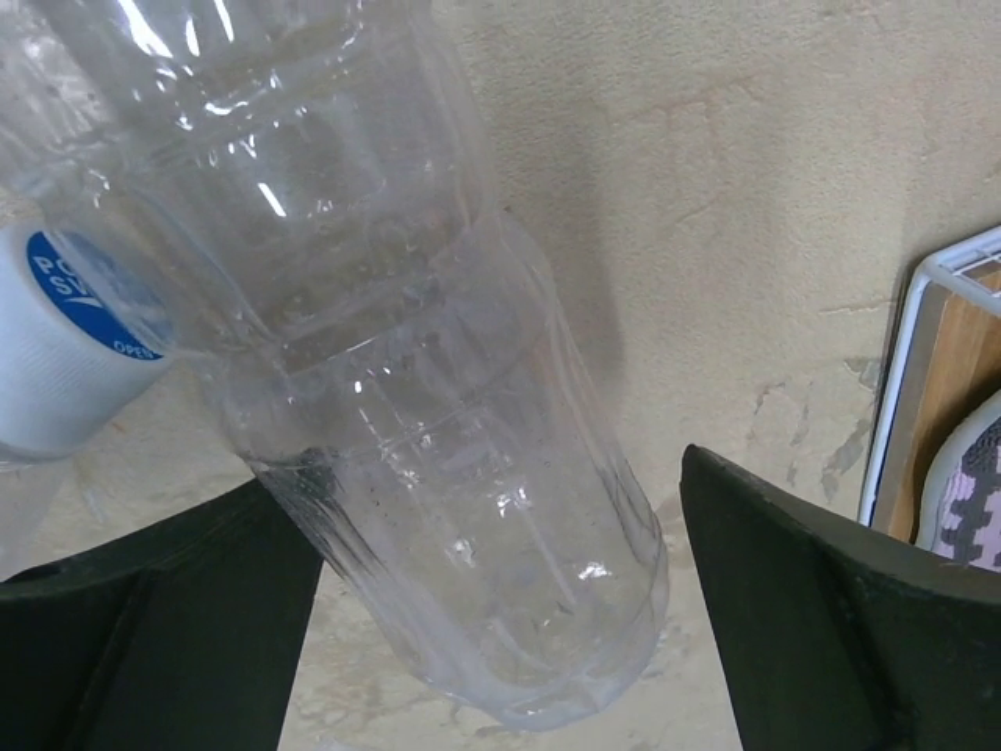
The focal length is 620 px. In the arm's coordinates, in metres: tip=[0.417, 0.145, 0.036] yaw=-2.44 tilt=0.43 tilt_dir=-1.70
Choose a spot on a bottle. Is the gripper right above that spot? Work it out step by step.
Bottle: at (272, 163)
Spot straight below the gripper: (480, 406)
Gap right in the image: about -0.040 m
Gap up in the image: about 0.069 m
Image right, in the arm's axes = (cos(yaw), sin(yaw)) = (cos(-2.44), sin(-2.44)) = (-0.764, -0.645)
Image up, in the arm's axes = (-sin(yaw), cos(yaw)) = (0.645, -0.764)
Move = gap right * image right + gap up * image up = -0.040 * (-0.764, -0.645) + 0.069 * (0.645, -0.764) = (0.075, -0.027) m
Goal = tip + move = (0.417, 0.145) + (0.075, -0.027) = (0.492, 0.118) m
Length of the move = sqrt(0.075^2 + (-0.027)^2) = 0.080 m
Lined up (within 0.02 m)? 0.080 >= 0.02, so no
